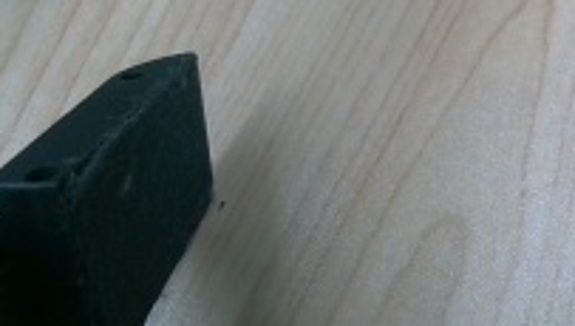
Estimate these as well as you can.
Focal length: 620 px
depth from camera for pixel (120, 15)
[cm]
11.9 cm
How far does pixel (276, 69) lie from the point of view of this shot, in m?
0.110 m
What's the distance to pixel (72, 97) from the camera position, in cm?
11.5 cm
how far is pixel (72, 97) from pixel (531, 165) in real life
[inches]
3.1 in
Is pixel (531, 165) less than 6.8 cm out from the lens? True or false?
false
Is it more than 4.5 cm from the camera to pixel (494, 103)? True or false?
true
